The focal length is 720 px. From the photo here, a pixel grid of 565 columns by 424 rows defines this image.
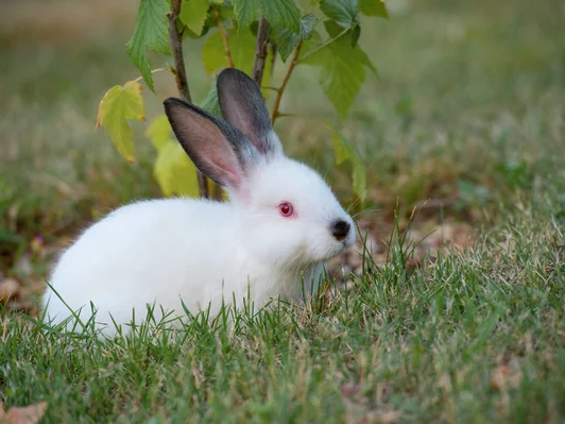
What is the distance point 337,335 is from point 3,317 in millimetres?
1544

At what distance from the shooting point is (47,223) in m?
4.73

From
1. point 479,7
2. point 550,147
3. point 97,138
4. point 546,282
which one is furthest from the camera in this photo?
point 479,7

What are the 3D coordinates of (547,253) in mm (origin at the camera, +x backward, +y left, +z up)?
(-2933, -1079, -169)

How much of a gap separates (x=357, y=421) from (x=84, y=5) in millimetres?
12130

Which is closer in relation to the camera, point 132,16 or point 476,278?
point 476,278

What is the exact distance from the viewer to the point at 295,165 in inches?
128

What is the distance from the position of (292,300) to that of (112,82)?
553cm

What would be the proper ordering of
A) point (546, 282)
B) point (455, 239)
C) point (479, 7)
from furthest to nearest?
1. point (479, 7)
2. point (455, 239)
3. point (546, 282)

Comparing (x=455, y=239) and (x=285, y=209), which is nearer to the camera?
(x=285, y=209)

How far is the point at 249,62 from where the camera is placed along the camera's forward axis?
3.79m

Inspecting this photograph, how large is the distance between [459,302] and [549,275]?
0.41m

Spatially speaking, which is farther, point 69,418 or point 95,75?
point 95,75

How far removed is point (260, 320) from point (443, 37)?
6663 mm

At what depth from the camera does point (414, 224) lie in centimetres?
438

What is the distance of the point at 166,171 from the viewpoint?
381 cm

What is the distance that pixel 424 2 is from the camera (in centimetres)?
1088

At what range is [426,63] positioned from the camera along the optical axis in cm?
763

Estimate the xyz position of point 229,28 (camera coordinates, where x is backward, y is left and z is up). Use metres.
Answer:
(-3.73, 0.27, 0.95)

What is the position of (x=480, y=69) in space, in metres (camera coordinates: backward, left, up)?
(-7.20, -1.98, 1.42)

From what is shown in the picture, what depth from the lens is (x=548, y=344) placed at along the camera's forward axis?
2.27 metres

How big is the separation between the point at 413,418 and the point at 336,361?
1.30ft

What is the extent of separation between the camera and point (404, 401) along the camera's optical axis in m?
2.12
